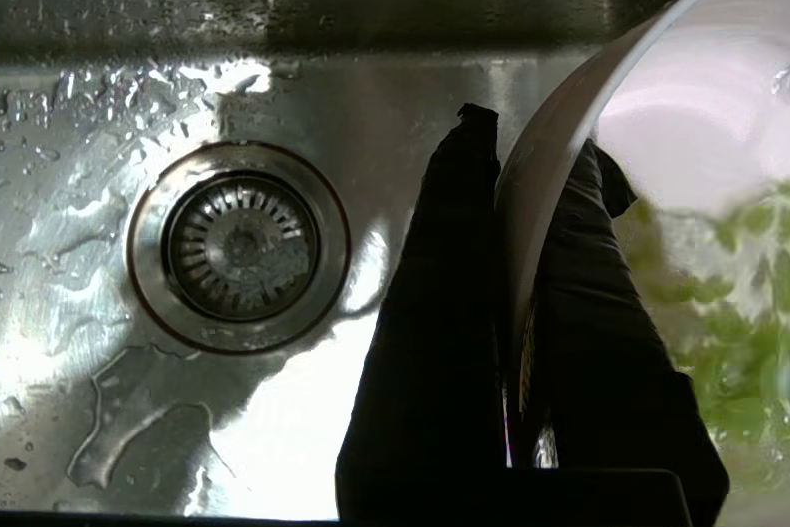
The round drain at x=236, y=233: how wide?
11.5cm
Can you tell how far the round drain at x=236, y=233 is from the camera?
36.0cm
